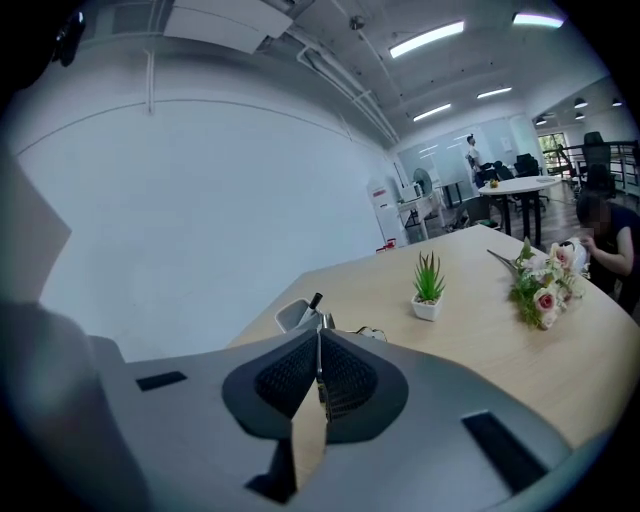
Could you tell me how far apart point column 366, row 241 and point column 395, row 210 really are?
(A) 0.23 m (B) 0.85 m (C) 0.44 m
B
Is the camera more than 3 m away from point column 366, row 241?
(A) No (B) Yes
A
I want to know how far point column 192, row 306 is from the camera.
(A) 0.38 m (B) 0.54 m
B
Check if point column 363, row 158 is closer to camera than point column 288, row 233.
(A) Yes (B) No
B
